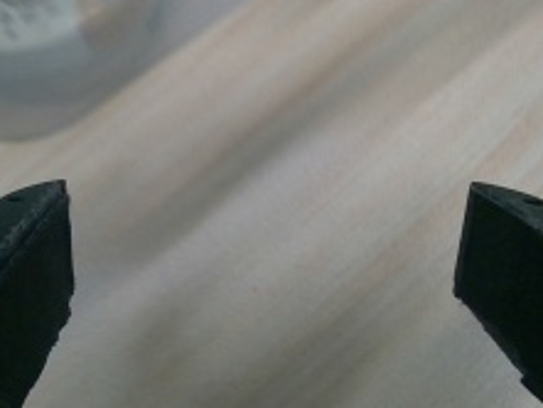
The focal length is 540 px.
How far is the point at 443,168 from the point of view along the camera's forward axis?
0.478 ft

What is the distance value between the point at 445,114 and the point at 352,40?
0.113 ft

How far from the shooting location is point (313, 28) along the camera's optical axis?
161 mm

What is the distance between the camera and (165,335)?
0.420ft

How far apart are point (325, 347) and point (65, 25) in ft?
0.33

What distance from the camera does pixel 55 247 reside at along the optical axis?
0.284 ft

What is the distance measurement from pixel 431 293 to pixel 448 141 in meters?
0.04

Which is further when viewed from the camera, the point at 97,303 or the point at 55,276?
the point at 97,303

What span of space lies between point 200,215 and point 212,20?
0.06 metres

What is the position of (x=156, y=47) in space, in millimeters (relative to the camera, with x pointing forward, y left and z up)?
(157, 35, 47)

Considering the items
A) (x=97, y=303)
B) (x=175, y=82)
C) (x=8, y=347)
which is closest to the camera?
(x=8, y=347)

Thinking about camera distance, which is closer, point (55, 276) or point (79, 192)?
point (55, 276)

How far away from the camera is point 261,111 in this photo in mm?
150

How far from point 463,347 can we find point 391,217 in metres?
0.03

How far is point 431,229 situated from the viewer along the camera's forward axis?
0.14m

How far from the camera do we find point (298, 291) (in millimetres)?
133

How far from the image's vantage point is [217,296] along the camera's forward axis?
132 mm

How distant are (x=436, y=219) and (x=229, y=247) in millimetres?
53

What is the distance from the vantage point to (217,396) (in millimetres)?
124

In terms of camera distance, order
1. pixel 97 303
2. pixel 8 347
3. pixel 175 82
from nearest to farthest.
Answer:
pixel 8 347 < pixel 97 303 < pixel 175 82

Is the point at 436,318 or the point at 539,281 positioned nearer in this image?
the point at 539,281

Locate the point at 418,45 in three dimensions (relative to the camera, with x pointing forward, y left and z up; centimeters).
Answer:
(15.9, -4.3, 4.7)

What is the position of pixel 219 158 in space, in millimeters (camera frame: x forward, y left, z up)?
(145, 14, 12)
